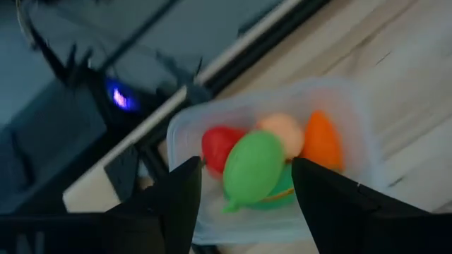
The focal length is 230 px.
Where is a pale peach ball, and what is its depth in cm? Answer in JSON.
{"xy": [283, 130], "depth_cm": 23.0}
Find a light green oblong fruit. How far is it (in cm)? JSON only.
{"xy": [252, 166], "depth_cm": 19.7}
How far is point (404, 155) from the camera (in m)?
0.233
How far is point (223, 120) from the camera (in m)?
0.252
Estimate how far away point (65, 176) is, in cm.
61.1
